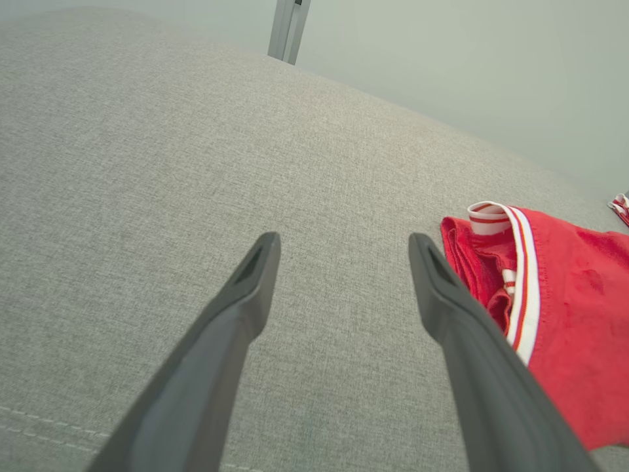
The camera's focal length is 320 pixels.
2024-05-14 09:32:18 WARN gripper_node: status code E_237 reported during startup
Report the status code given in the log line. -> E_237
Give me the depth of the spot at [198, 370]. Measure in millimetres. -> That's 64 mm.
Guess how far the garment located at [602, 328] is from the lens. Measure in millimetres. -> It's 184 mm away.
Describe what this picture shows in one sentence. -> Two dark gripper fingers reach over a grey fabric surface, with a crumpled red cloth item with white trim on the right and a pale wall behind.
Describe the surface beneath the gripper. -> It is a broad surface covered in grey woven fabric.
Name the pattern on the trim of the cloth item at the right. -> Red and white stripes
